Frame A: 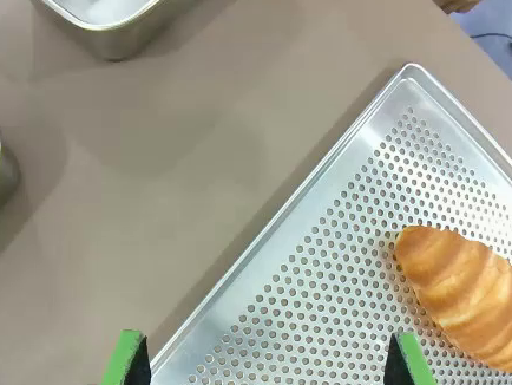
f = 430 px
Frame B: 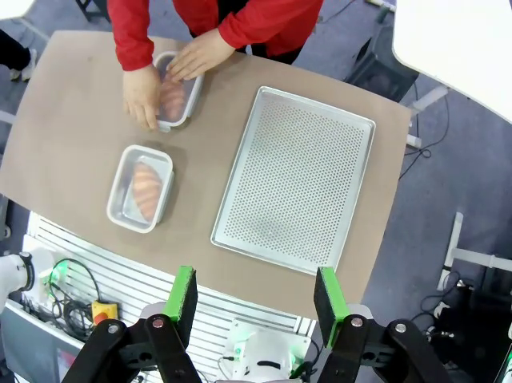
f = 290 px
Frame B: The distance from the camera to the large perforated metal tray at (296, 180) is 68 centimeters.
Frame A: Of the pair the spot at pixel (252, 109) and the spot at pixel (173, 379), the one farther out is the spot at pixel (252, 109).
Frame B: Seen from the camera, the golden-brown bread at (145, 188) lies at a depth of 64 centimeters.
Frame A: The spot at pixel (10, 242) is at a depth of 24 centimeters.
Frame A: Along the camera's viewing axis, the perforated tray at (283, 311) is 26 centimeters out.
